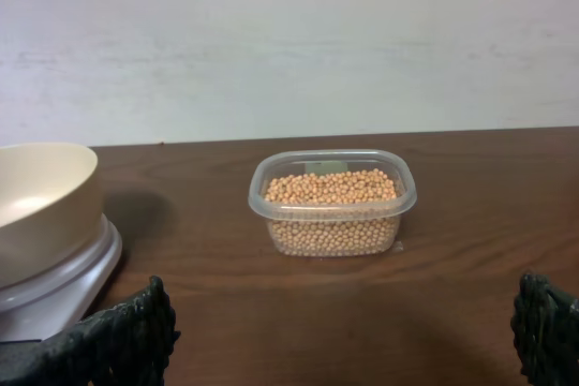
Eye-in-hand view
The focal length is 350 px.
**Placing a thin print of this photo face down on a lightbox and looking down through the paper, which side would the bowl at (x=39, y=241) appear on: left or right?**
Right

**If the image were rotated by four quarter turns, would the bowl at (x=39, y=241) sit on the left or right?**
Left

